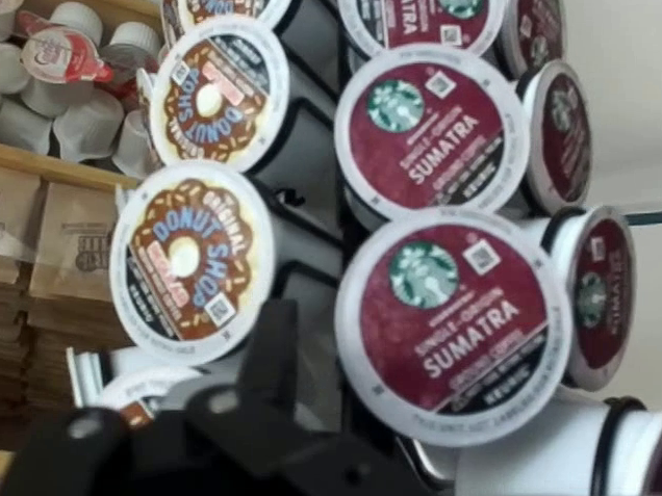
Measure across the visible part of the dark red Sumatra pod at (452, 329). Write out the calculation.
Actual size ≈ 5.0 cm
Edges: (452, 208), (452, 446)
Size in the image = 446 − 208 = 238 px
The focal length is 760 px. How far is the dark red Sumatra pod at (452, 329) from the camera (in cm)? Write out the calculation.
Distance from the camera = focal length × actual size ÷ size in the image = 760 × 5.0 ÷ 238 = 16.0 cm
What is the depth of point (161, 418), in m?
0.120
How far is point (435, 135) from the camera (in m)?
0.186
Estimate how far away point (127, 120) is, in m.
0.442
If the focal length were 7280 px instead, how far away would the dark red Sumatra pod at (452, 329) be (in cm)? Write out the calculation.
Distance from the camera = focal length × actual size ÷ size in the image = 7280 × 5.0 ÷ 238 = 152.9 cm
